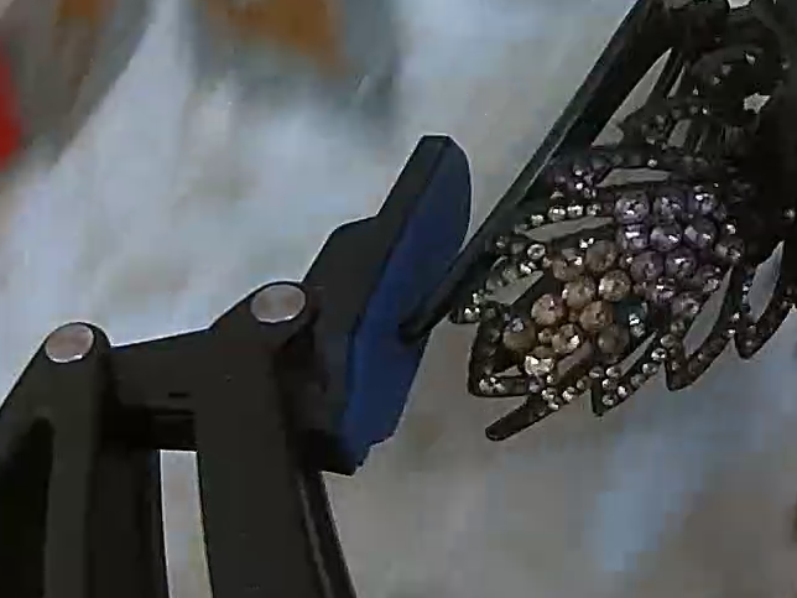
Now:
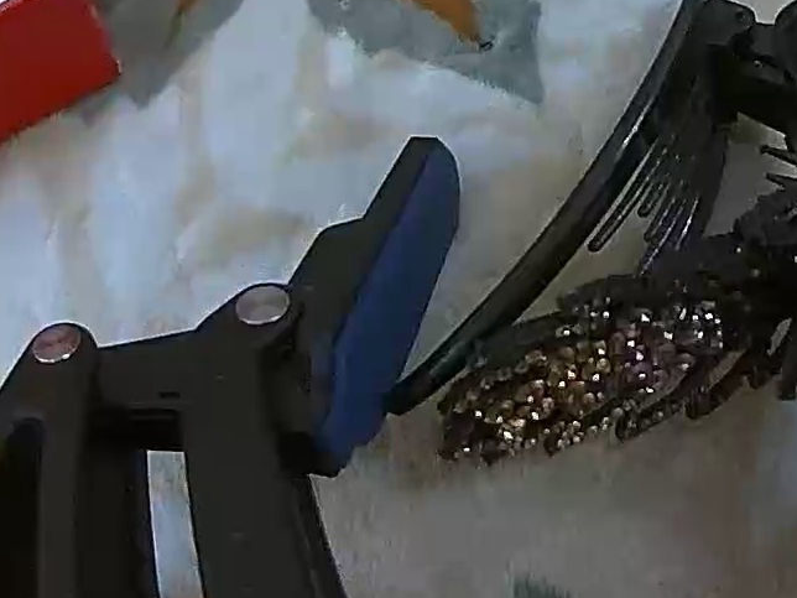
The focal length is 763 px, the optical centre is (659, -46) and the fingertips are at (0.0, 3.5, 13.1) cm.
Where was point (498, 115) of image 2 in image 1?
[364, 164]
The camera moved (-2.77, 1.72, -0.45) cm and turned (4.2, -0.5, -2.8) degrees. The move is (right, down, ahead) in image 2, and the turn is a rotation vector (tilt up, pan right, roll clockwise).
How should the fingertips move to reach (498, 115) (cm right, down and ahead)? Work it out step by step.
Same point in image 1: (364, 164)
Lens distortion: too large to triangulate
Depth by eye ≈ 13.3 cm
Right of the camera = (x − centre x) × depth / focal length = (498 − 659) × 13.3 / 763 = -2.8 cm
Down from the camera = (y − centre y) × depth / focal length = (115 − (-46)) × 13.3 / 763 = 2.8 cm
Offset = (right, down, depth) − fingertips = (-2.8, 2.8, 13.3) − (0.0, 3.5, 13.1) = (-2.8, -0.7, 0.2) cm
If I closed now, would that point be between the fingertips? maybe
